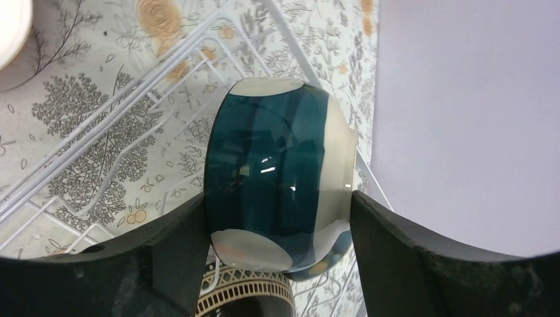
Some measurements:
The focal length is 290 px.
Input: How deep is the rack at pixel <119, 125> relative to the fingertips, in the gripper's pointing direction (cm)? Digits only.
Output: 9.3
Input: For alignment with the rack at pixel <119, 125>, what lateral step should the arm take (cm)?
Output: 13.6 left
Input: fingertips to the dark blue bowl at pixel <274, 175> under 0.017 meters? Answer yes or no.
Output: no
